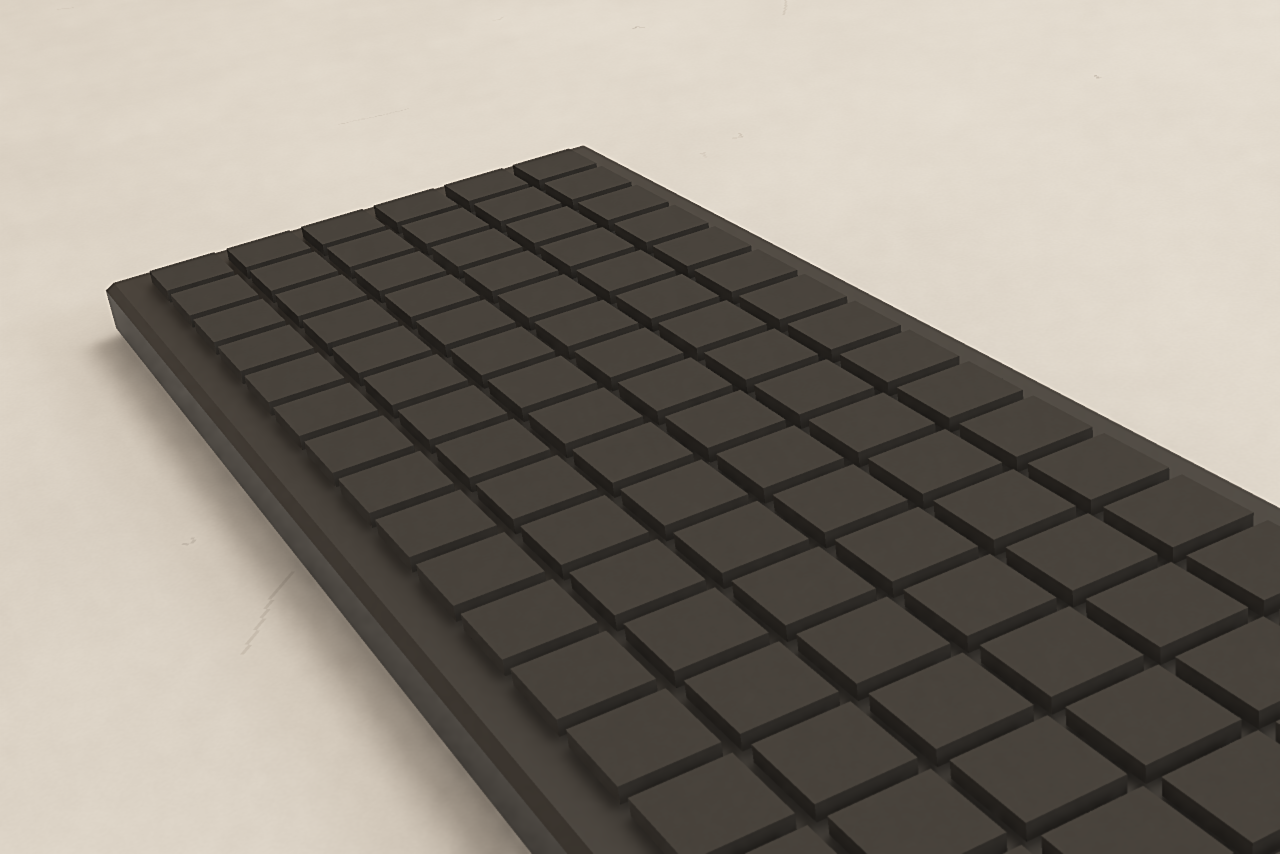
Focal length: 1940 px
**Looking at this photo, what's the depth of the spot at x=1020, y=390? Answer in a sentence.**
That's 34.5 cm.

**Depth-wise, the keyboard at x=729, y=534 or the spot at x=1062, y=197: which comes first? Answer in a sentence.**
The keyboard at x=729, y=534 is closest.

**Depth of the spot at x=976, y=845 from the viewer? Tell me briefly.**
23.8 cm from the camera.

